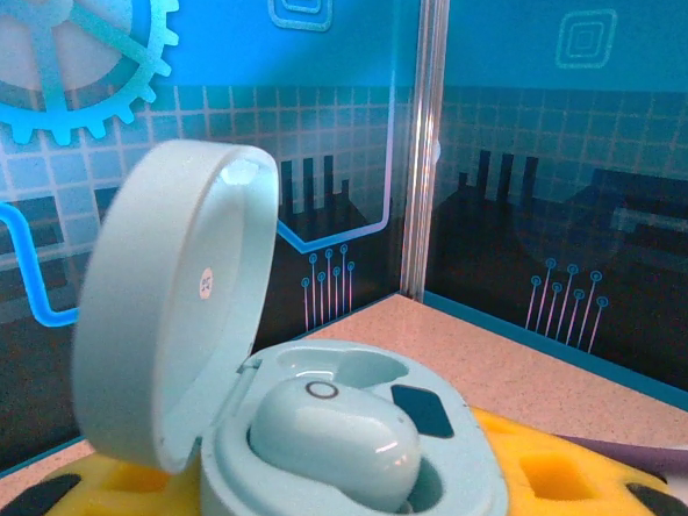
Is the case at (466,458) at less than 0.024 m from the camera? Reply YES or NO.
Answer: NO
Estimate the true distance between the case at (466,458) and point (292,191). [metres] Just the number.
Answer: 0.668
I'm wondering how far point (471,120) is from point (382,276). [metres] Just the number.
Answer: 0.340
From the camera's viewpoint, is point (643,28) closer in than point (382,276)? Reply YES or NO.
Answer: YES
Let me check the distance from point (487,38) to point (643,28). [metres] Just the number.
Answer: 0.226
Give the depth of point (292,191) relative to the camera. [metres] Just the number.
Answer: 0.707
Straight-line distance, point (651,362) to point (631,322)? [metres] Just the number.
Answer: 0.066
What distance separates point (471,120) from the camera? [metres] Just the number.
Answer: 0.803
